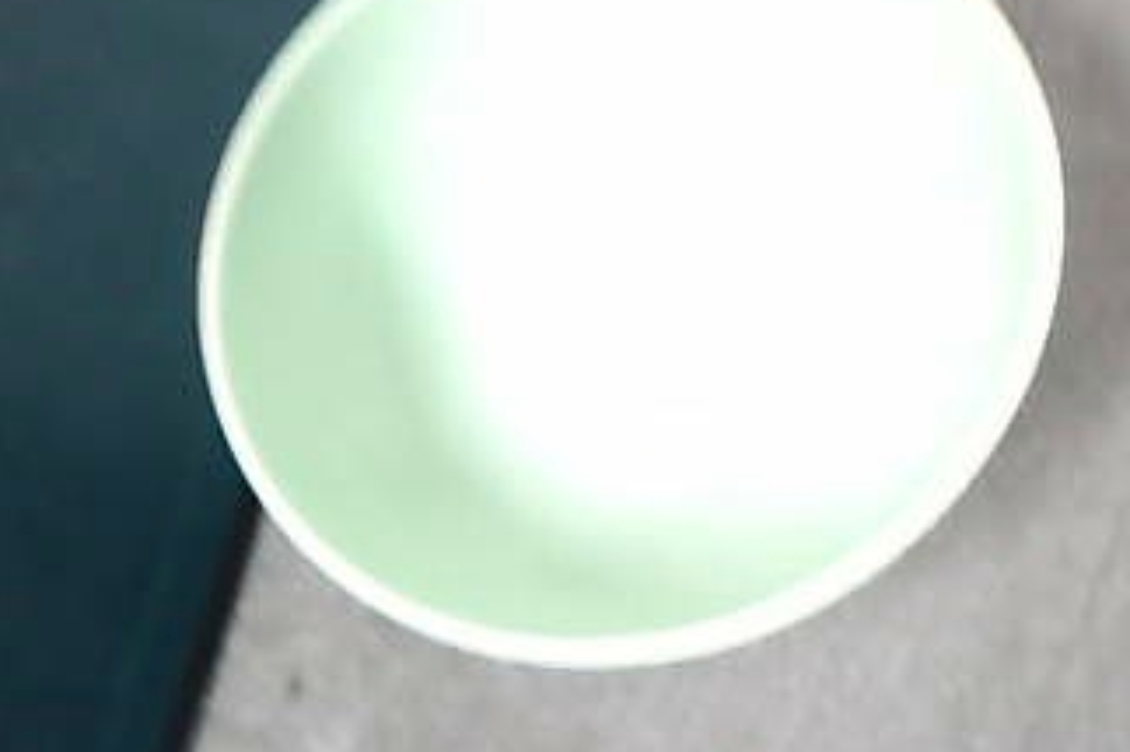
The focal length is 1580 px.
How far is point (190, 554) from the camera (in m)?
0.302
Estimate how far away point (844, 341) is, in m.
0.294
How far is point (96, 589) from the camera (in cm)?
30.5
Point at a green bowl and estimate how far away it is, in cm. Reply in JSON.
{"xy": [634, 243], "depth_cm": 30.9}
